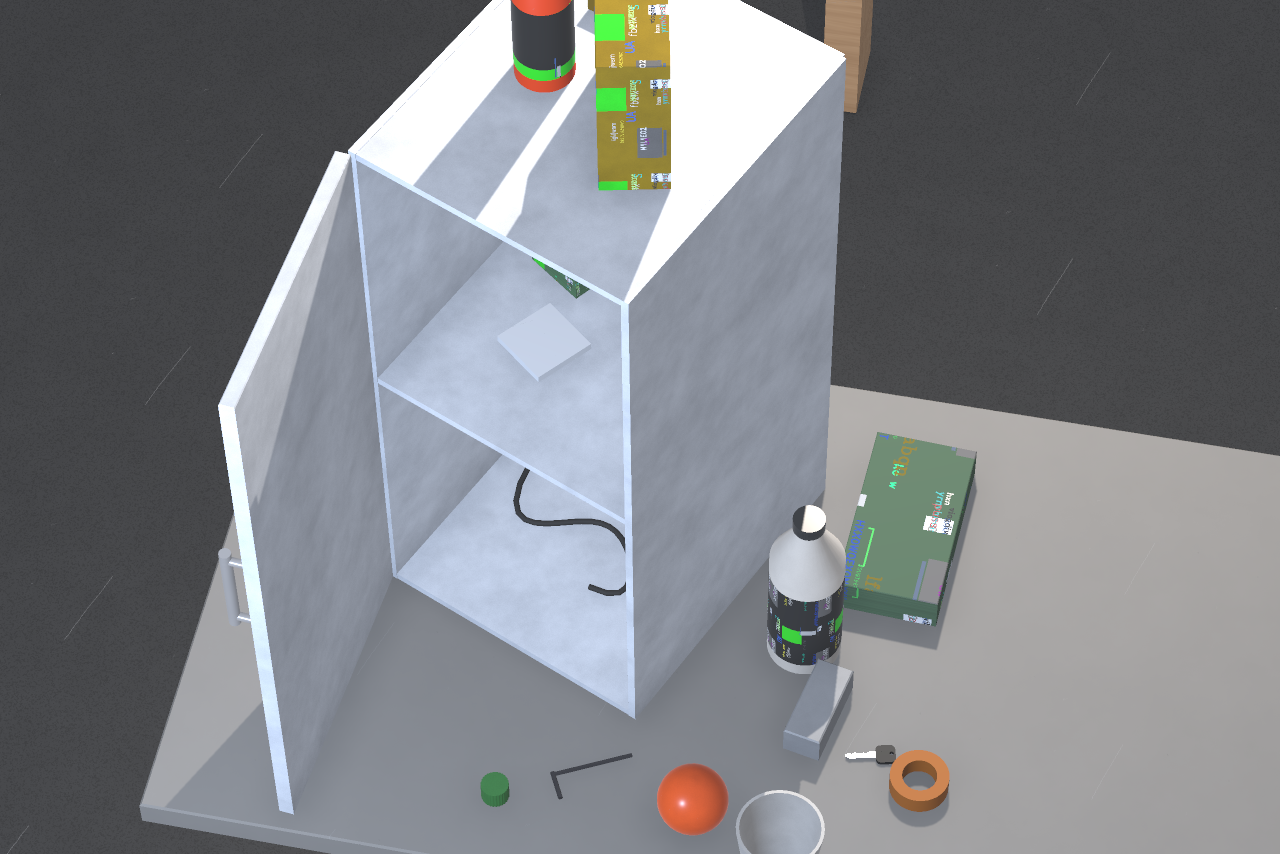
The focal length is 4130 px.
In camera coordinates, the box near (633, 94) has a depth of 3.30 m.
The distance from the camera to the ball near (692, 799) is 3.71 m.
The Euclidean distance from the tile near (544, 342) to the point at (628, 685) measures 0.34 m.
